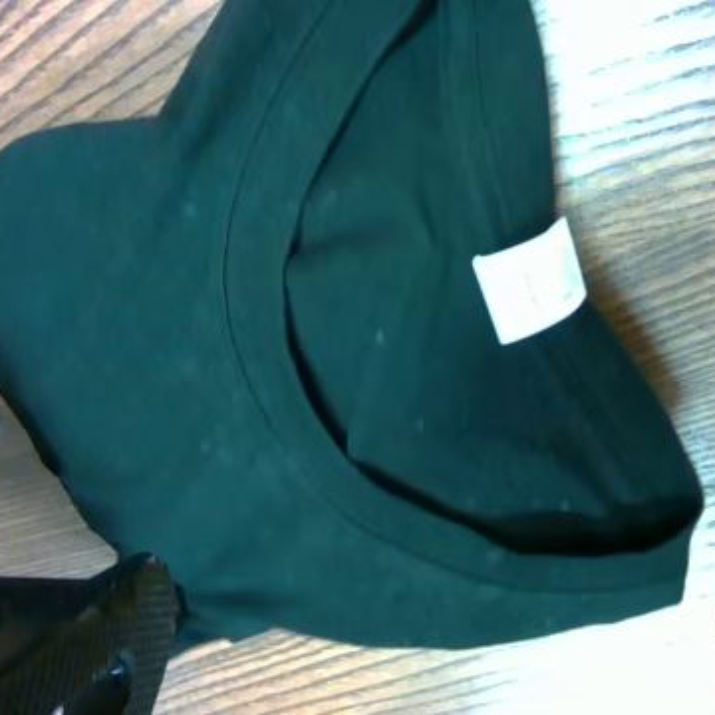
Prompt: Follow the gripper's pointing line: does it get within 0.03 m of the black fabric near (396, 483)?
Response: no

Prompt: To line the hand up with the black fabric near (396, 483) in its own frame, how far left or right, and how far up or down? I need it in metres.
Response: 0.021 m to the left, then 0.075 m down

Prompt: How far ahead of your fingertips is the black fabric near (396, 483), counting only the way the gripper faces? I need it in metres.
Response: 0.130 m

